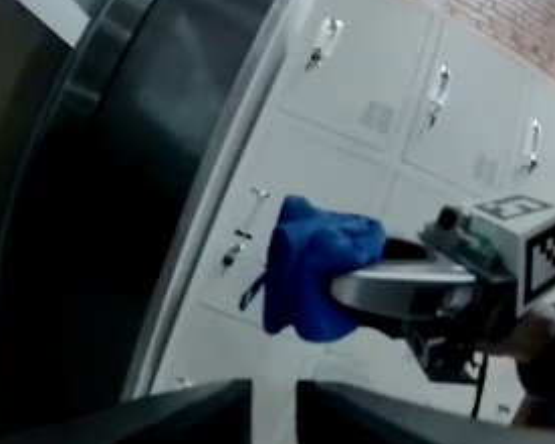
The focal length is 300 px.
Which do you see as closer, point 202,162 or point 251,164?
point 202,162

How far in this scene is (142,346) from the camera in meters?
0.459

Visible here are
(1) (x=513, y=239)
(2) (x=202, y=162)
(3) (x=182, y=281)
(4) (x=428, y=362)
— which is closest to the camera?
(1) (x=513, y=239)

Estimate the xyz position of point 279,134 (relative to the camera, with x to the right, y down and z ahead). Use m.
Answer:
(0.004, -0.181, 0.617)

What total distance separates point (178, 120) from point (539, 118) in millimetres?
834

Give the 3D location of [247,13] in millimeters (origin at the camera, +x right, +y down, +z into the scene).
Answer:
(-49, -350, 459)

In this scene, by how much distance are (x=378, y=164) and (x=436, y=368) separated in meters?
0.473

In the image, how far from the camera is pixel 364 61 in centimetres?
62.5

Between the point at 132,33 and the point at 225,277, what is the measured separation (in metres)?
0.482

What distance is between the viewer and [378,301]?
0.174 m

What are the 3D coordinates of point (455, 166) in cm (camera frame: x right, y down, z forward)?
(38.8, -12.6, 61.3)

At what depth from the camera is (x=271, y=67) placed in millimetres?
608

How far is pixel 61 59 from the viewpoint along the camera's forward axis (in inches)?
13.50

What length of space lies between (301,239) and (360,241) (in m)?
0.036

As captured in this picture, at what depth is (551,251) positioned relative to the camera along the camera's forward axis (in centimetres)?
17.5

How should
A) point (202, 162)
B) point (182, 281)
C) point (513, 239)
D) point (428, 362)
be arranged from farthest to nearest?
point (182, 281) → point (202, 162) → point (428, 362) → point (513, 239)

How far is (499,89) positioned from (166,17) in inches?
29.12

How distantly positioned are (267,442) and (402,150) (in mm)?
709

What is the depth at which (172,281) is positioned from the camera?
20.24 inches

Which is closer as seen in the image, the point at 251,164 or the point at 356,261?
the point at 356,261

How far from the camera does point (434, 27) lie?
629 mm

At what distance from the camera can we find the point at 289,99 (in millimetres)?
622

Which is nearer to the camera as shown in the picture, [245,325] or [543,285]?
[543,285]
